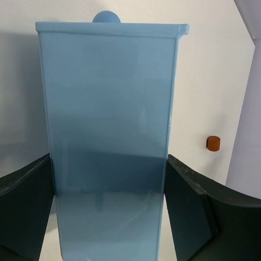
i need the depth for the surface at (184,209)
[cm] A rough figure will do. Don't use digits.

ten centimetres

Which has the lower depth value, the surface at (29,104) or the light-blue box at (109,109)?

the light-blue box at (109,109)

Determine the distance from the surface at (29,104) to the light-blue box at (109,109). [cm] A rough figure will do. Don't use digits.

eight centimetres

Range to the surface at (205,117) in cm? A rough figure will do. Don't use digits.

fifty centimetres

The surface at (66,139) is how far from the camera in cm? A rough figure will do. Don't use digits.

twelve centimetres

